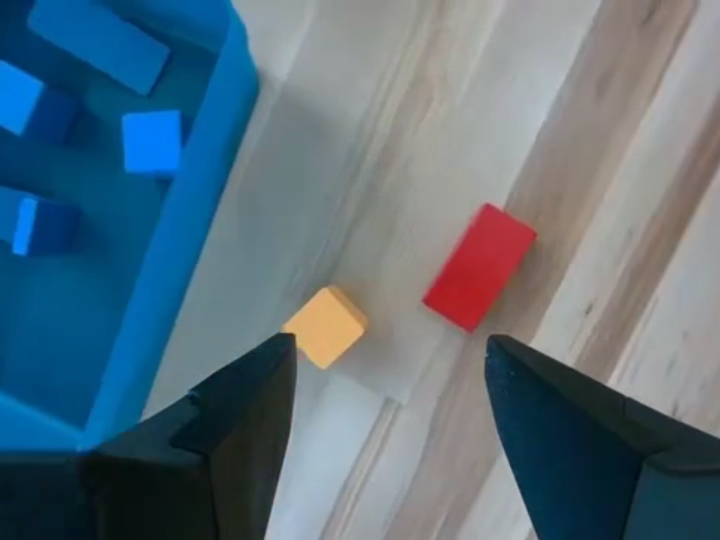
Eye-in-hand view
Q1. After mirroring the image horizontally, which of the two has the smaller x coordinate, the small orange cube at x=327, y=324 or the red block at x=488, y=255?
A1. the red block

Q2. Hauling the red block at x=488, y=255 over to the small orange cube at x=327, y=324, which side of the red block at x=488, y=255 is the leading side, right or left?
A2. left

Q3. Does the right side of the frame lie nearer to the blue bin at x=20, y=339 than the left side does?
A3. no

